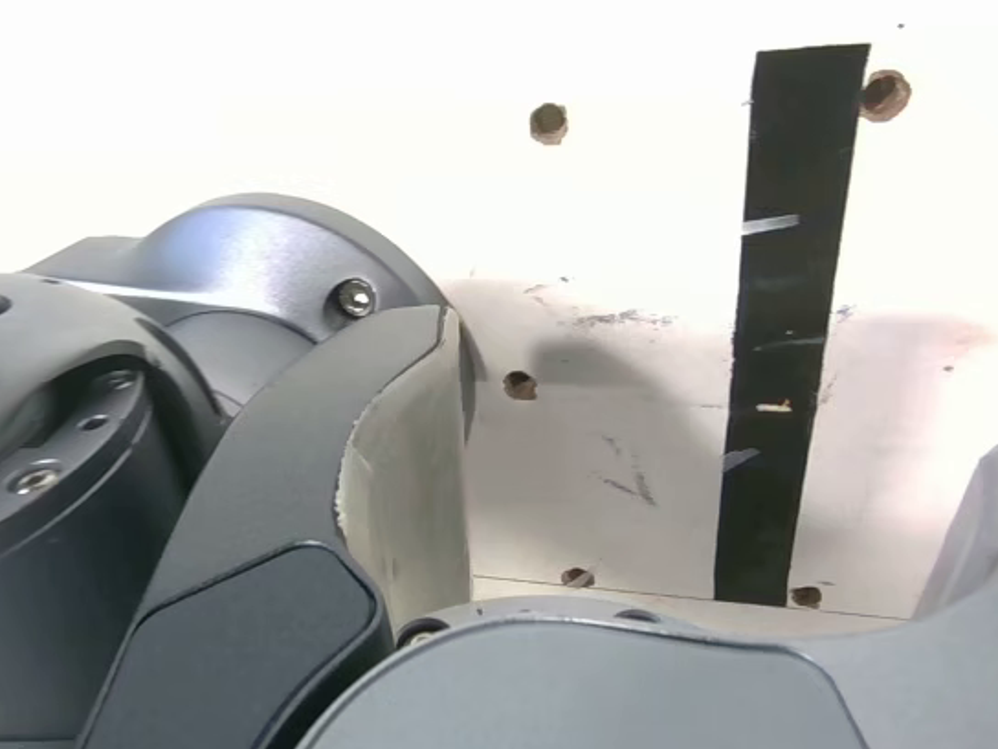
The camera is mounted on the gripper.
What's the black strip's width? -> The span of the black strip from edge to edge is 2.0 centimetres.
